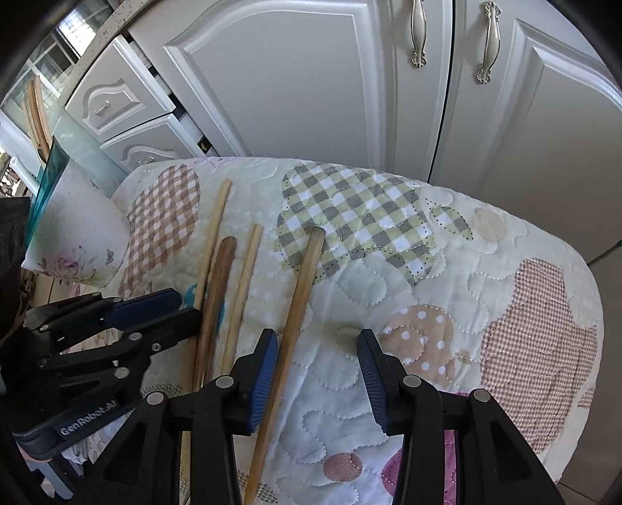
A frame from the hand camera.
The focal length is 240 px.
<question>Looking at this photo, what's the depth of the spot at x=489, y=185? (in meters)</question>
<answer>About 0.284 meters.</answer>
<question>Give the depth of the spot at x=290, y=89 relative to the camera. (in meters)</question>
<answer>About 0.257 meters.</answer>
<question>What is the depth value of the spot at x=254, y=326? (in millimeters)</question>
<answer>About 140 millimeters.</answer>
